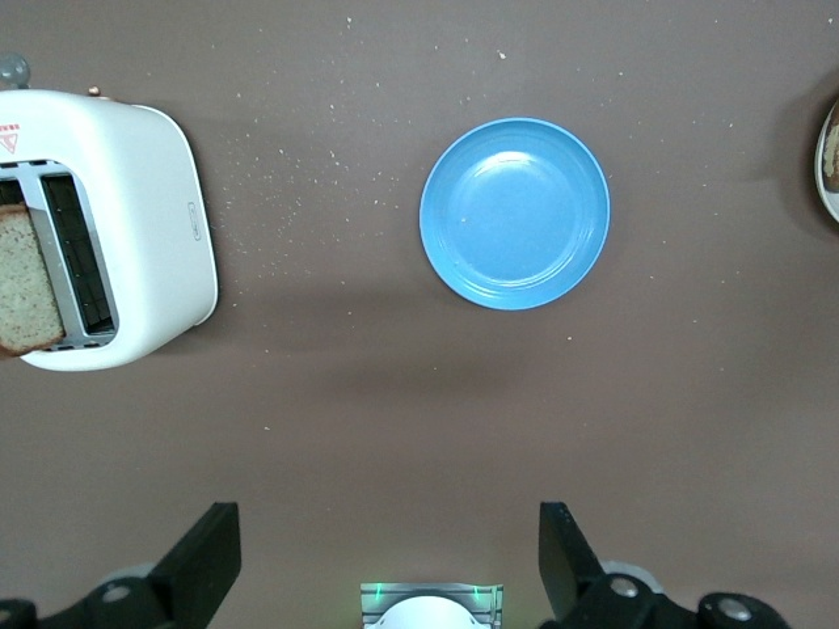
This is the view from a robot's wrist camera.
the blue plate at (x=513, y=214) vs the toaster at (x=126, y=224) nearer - The toaster
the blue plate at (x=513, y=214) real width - 19.8 cm
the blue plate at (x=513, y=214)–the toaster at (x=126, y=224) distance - 36.4 cm
